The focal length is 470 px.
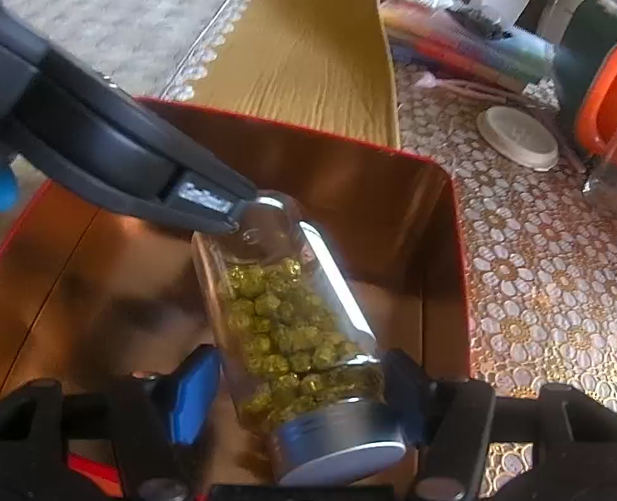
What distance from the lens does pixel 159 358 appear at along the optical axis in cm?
20.7

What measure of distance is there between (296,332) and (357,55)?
1.189 ft

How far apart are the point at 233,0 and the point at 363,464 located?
53.4 cm

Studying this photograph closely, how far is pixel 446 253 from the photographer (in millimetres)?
208

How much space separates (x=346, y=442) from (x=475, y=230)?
23.0 centimetres

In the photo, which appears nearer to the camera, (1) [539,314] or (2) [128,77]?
(1) [539,314]

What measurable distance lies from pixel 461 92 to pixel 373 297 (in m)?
0.28

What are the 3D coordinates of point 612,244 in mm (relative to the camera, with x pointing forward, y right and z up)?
(322, 246, 4)

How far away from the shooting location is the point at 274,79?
0.38m

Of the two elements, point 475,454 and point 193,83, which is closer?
point 475,454

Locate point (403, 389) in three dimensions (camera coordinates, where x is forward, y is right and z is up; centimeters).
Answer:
(11.0, 2.3, -3.4)

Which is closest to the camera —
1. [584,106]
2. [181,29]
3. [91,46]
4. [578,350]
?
[578,350]

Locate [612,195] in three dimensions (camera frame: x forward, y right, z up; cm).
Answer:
(33.7, 25.9, 4.6)

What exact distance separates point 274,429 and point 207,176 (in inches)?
2.57

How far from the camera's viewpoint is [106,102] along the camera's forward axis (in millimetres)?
80

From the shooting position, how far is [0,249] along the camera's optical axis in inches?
5.95

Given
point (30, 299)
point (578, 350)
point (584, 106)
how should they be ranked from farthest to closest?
point (584, 106) > point (578, 350) > point (30, 299)

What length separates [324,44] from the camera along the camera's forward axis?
44.4 cm

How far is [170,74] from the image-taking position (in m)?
0.37

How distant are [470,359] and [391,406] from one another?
0.177 ft

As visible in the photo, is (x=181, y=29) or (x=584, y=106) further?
(x=181, y=29)

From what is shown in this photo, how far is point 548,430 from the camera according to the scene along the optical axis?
0.236 ft

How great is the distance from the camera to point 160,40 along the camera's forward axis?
41.0cm
